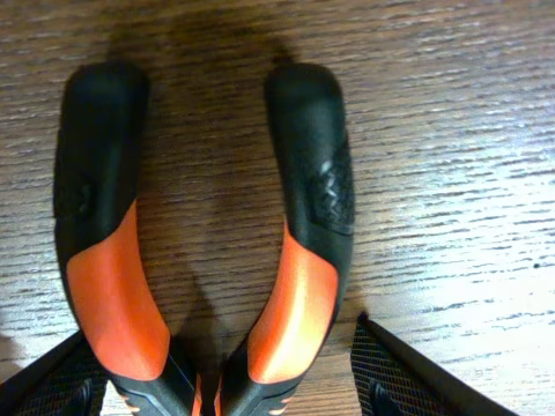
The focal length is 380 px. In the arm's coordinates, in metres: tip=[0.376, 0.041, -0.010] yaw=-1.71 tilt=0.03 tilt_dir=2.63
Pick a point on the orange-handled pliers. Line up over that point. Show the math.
Orange-handled pliers: at (154, 376)
Spot straight below the gripper: (228, 341)
Error right in the image ~ -0.016 m
Error up in the image ~ 0.005 m (as if seen from straight overhead; perspective puts the point's pixel below the landing spot)
Image right, in the arm's axes = (cos(yaw), sin(yaw)) = (cos(-1.71), sin(-1.71)) = (-0.139, -0.990)
Image up, in the arm's axes = (-sin(yaw), cos(yaw)) = (0.990, -0.139)
Move = error right * image right + error up * image up = -0.016 * (-0.139, -0.990) + 0.005 * (0.990, -0.139) = (0.007, 0.015) m
New position = tip + move = (0.376, 0.041) + (0.007, 0.015) = (0.383, 0.056) m
Distance to move = sqrt(0.007**2 + 0.015**2) = 0.017 m
Lined up already (within 0.02 m)? 0.017 < 0.02, so yes
